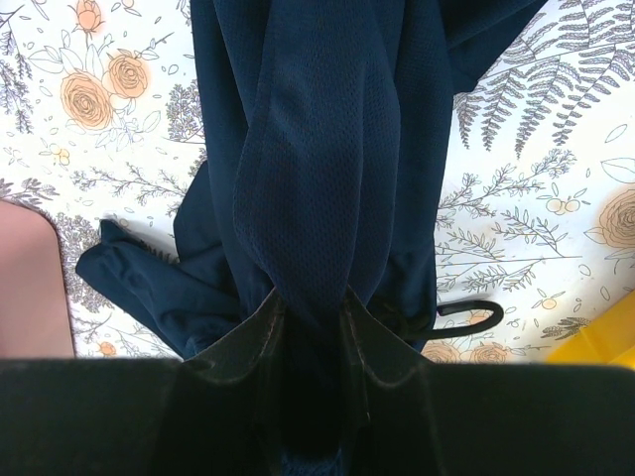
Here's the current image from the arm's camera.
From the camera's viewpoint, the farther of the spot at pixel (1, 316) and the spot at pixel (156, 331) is the spot at pixel (156, 331).
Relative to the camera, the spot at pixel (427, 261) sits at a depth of 0.264 m.
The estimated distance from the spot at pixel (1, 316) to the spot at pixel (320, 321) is 0.290 m.
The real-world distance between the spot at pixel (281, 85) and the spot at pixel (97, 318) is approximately 0.338 m.
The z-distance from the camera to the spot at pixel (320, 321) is 0.120 m.
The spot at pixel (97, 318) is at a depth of 0.378 m.
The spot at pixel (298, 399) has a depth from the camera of 0.119 m.
